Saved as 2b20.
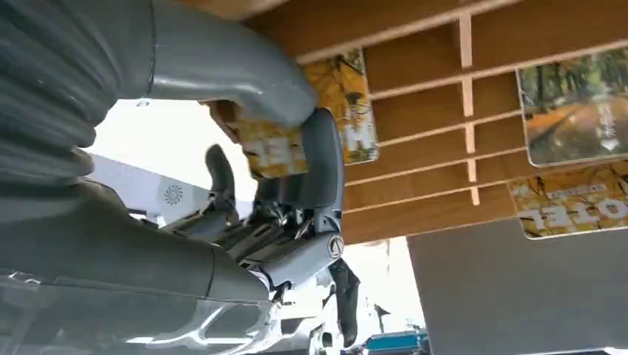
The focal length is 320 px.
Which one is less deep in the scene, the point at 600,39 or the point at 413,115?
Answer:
point at 600,39
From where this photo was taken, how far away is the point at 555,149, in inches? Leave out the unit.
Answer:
5.3
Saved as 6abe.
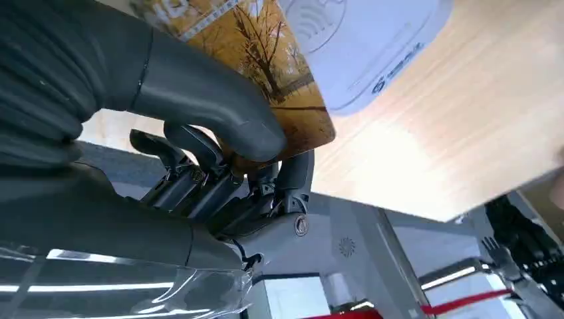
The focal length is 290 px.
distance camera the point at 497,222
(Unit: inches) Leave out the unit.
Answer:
69.1
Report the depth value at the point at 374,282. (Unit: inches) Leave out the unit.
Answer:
53.2
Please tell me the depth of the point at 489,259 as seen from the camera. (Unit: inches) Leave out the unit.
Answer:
65.6
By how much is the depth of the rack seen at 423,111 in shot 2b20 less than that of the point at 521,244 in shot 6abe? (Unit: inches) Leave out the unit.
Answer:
58.9
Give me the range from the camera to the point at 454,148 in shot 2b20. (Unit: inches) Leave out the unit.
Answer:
6.7
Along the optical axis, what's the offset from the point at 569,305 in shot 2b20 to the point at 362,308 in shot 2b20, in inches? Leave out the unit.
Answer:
70.5
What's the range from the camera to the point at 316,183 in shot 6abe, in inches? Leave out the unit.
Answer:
12.0
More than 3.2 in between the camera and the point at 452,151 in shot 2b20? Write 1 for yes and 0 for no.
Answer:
1
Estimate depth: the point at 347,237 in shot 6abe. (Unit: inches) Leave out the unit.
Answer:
58.2
